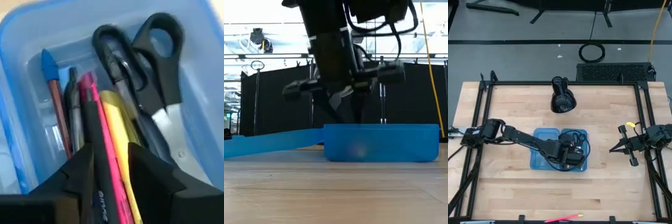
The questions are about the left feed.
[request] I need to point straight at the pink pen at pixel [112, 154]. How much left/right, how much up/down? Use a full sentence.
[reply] Lining the jaws up with the pink pen at pixel [112, 154] requires a translation of 0.2 in to the right and 0.4 in down.
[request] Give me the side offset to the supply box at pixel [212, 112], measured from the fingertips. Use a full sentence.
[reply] The TCP must translate sideways to align with the supply box at pixel [212, 112], by 3.2 in to the right.
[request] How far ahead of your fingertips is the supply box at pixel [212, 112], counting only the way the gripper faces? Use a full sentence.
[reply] Depth-wise, along the approach, the supply box at pixel [212, 112] lies in front of the fingers by 1.7 in.
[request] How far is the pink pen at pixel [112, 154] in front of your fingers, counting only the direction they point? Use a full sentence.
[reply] Projected onto the approach axis, the distance from the fingertips to the pink pen at pixel [112, 154] comes to 0.5 in.
